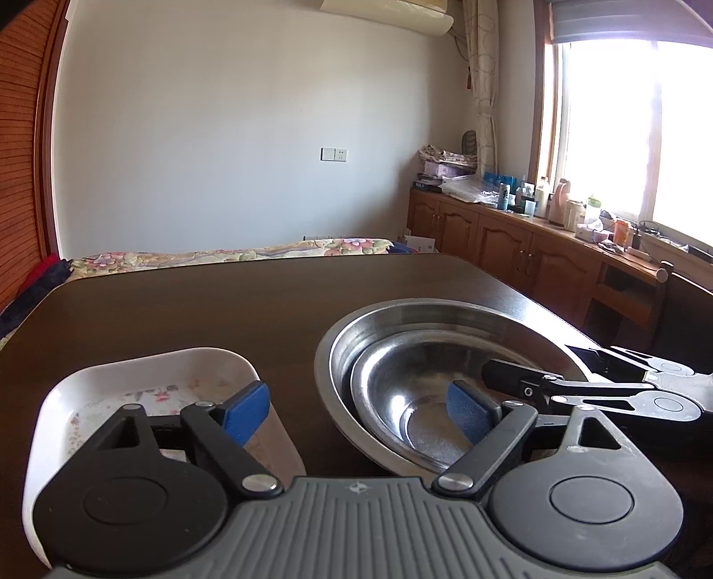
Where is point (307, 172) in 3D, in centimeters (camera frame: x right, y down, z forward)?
(-32.2, -86.0, 195.1)

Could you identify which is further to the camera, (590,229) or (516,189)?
(516,189)

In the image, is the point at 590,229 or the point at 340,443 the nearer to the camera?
the point at 340,443

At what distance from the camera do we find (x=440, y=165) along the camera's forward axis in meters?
1.946

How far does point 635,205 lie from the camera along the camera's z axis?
1.167 meters

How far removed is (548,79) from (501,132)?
51.2cm

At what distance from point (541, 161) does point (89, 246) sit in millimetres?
2816

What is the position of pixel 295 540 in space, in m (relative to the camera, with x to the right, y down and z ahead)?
(-0.011, 0.039, 0.045)

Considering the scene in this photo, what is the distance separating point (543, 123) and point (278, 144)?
158.8cm

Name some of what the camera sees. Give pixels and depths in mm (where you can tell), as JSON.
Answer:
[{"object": "flowered bed", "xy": [231, 254]}, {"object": "large steel bowl", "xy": [428, 316], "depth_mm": 221}, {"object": "white dish", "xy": [146, 379], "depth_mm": 181}, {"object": "smaller steel bowl", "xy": [401, 392], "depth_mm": 199}, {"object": "dark table", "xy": [222, 307], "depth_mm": 326}]

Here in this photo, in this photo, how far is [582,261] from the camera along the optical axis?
1.075m

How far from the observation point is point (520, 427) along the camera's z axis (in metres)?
0.081

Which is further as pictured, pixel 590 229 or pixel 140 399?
pixel 590 229

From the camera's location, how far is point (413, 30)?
5.494 feet

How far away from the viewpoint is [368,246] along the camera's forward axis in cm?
142.8

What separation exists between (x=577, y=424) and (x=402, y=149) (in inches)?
91.30

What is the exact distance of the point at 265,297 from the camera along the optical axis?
35.6 centimetres

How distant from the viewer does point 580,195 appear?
4.306 feet
